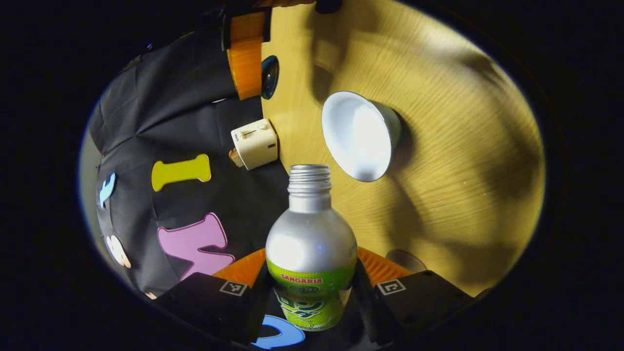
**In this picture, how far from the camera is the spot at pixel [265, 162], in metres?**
Estimated at 0.622 m.

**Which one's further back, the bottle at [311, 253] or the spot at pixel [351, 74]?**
My answer is the spot at pixel [351, 74].

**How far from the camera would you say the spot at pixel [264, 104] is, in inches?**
The spot at pixel [264, 104] sits about 19.9 in away.

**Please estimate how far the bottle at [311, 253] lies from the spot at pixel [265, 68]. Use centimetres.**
That's roughly 17.2 cm.

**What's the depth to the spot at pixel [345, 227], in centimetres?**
Depth: 8.8 cm.

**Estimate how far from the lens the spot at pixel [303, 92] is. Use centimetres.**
Estimated at 22.4 cm.

